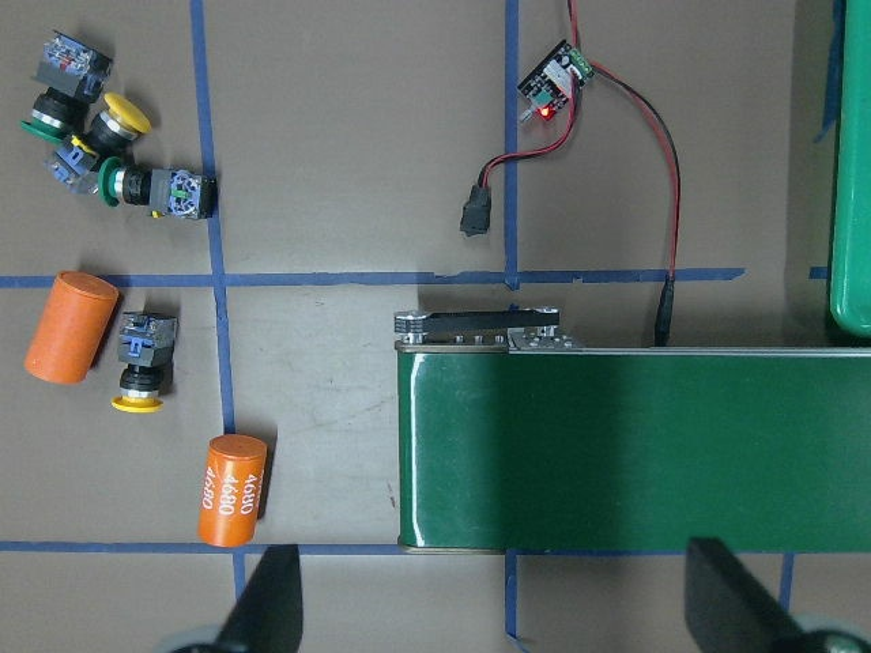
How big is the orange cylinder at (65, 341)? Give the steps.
True size ≈ 8.8 cm
Opposite edges: (50, 381), (91, 277)
Size in the image = √((91 − 50)² + (381 − 277)²) = 112 px
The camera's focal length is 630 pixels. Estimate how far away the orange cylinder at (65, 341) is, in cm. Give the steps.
Distance = focal length × true size ÷ size in the image = 630 × 8.8 ÷ 112 = 49.5 cm
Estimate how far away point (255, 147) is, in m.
0.50
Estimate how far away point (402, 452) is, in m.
0.47
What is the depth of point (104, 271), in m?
0.53
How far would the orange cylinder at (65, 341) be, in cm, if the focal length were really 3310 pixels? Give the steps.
Distance = focal length × true size ÷ size in the image = 3310 × 8.8 ÷ 112 = 260.1 cm
